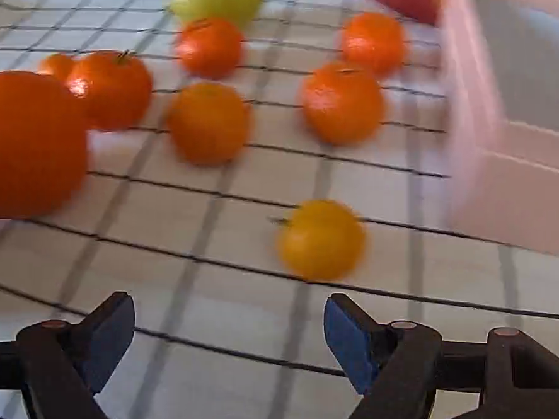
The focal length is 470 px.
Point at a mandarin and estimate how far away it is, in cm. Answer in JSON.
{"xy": [340, 97], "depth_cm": 22.8}
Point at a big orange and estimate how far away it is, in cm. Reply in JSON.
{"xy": [7, 151], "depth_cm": 18.3}
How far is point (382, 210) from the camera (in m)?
0.22
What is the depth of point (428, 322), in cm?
17.5
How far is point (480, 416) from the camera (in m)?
0.06
